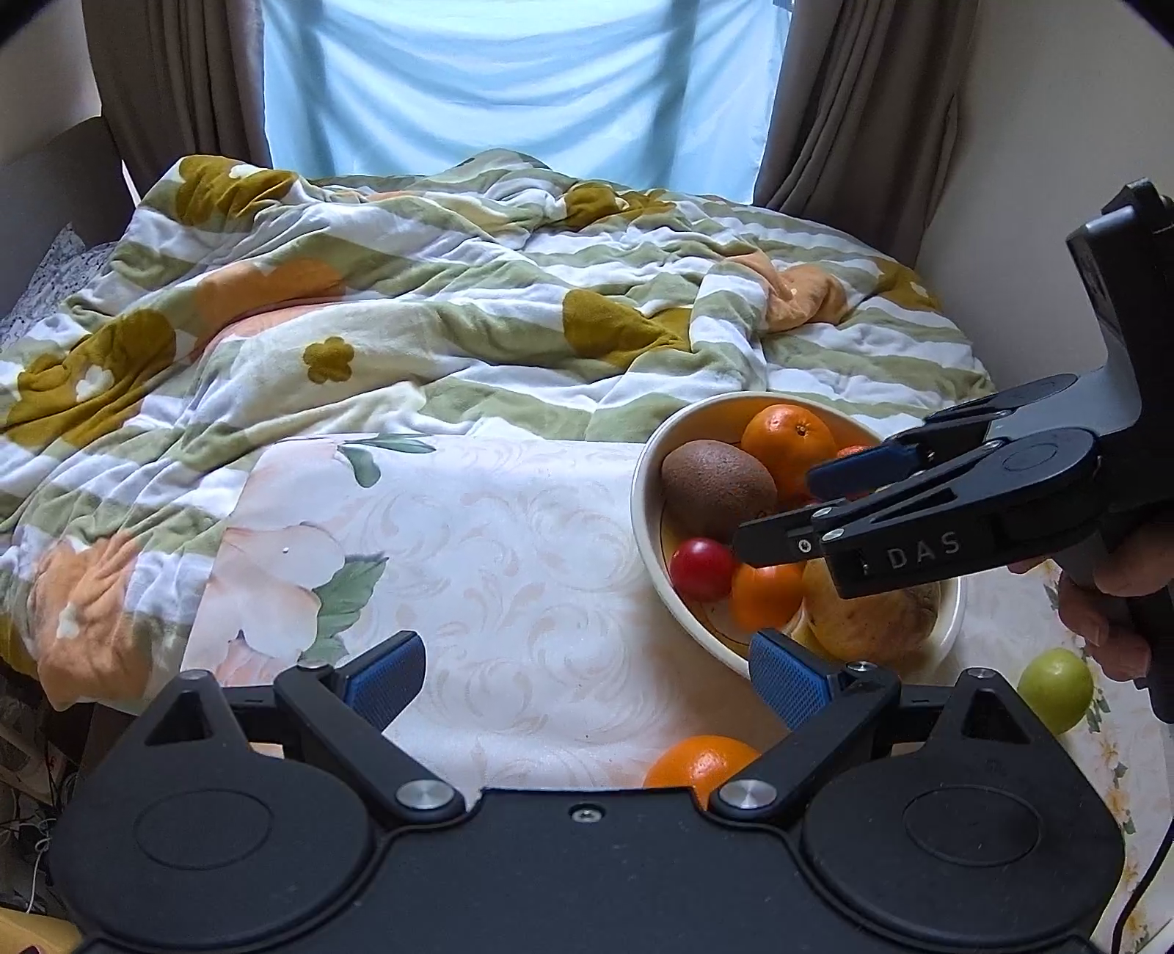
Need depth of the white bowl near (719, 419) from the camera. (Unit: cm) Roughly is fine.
Looks like 32 centimeters.

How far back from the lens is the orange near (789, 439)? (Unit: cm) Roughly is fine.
I'd say 28 centimeters.

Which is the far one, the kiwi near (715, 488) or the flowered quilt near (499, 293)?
The flowered quilt sits farther back.

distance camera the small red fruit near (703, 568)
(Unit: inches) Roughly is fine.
10 inches, roughly.

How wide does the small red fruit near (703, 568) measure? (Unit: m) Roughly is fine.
Around 0.03 meters across.

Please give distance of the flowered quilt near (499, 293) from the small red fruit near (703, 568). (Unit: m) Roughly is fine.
Looks like 0.56 meters.

